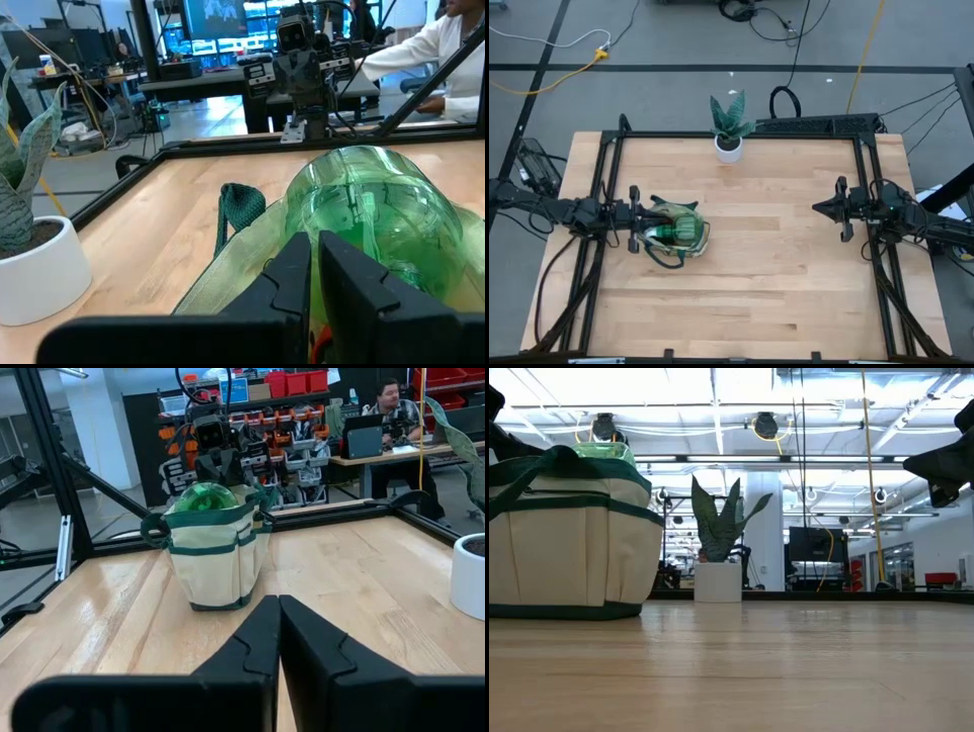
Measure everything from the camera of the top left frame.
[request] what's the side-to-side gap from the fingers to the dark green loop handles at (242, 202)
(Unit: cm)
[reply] left 3.0 cm
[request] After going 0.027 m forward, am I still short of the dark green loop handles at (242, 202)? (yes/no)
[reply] yes
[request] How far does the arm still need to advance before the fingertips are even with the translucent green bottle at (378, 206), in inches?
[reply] 0.8 in
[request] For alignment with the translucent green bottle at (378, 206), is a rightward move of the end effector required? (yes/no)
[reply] yes
